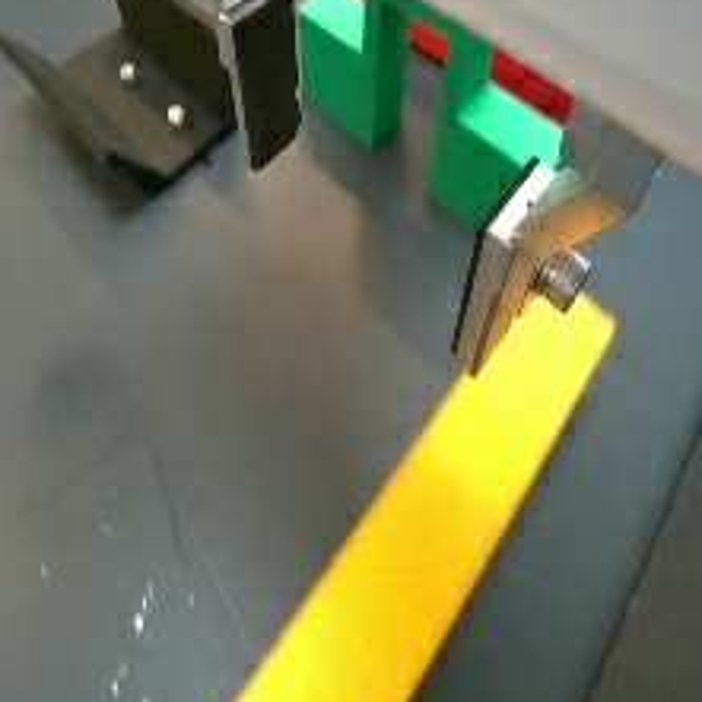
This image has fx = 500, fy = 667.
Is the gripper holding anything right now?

No, the jaws are apart with nothing gripped between them.

Distance of the green block seen at (354, 71) from the lens?

It's about 28 centimetres away.

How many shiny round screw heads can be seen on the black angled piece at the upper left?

Two screw heads

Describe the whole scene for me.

A long yellow strip lies diagonally across a dark grey surface that has some scratches and pale marks. Behind it are a green shape with square notches, a bit of something red, and a black angled piece at the upper left. Metal gripper parts reach in from the top of the view.

Which of the fixture seen at (131, 103) or pixel (173, 522) is the shorter distance from the camera?

Pixel (173, 522) is nearer.

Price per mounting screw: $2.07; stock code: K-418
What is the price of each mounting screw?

Each mounting screw costs $2.07.

